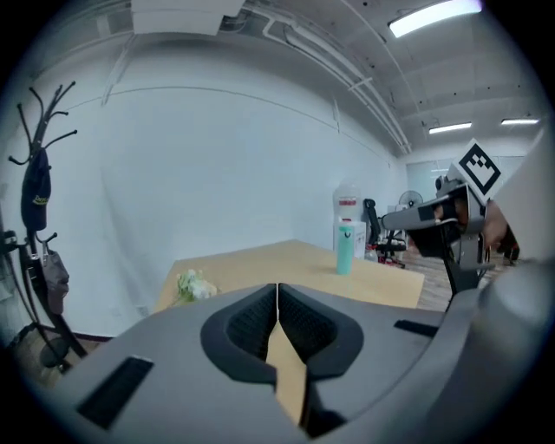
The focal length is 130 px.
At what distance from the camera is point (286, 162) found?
1335 millimetres

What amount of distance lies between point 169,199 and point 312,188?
142.3cm

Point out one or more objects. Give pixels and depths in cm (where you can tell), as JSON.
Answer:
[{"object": "dark cap", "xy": [35, 195]}, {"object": "plain white wall", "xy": [226, 166], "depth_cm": 102.4}]

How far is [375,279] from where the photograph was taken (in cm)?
51.3

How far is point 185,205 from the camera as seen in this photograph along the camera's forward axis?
872mm

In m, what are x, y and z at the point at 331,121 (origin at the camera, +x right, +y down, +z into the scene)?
(0.859, -1.567, 1.777)

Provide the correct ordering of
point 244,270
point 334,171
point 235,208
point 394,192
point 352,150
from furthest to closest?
point 394,192 > point 352,150 > point 334,171 > point 235,208 > point 244,270

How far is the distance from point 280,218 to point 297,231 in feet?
0.86

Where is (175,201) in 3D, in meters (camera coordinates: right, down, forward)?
(-0.763, -0.126, 0.835)

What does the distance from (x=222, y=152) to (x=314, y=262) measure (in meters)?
1.11

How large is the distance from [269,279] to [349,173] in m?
2.12

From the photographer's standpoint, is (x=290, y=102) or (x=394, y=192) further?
(x=394, y=192)

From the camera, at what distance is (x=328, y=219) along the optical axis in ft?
5.54

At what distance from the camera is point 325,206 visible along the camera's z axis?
1.66 metres

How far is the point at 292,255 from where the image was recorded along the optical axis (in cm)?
95.6

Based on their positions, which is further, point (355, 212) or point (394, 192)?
point (394, 192)

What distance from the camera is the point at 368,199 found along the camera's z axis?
90.29 inches

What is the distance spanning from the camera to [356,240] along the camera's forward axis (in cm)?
153.2
